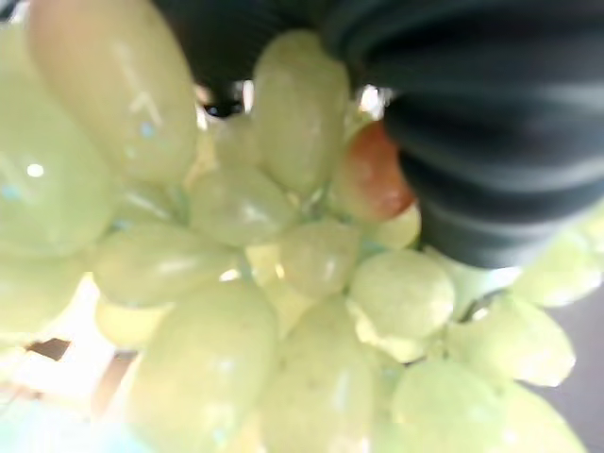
I'm trying to figure out if point (331, 226) or point (61, 237) is closer to the camera. Which?

point (61, 237)

I'm trying to figure out if point (230, 420) or point (351, 224) is closer to the camera. Which?

point (230, 420)

I'm trying to figure out if point (390, 43) or point (216, 298) is closer to the camera. Which?

point (390, 43)

Can you tell how far point (343, 172) is from the camera in inches? Digits only.

3.2

Judging from the image, how far is point (351, 224) from point (343, 172) in inches? Digits only.

0.7

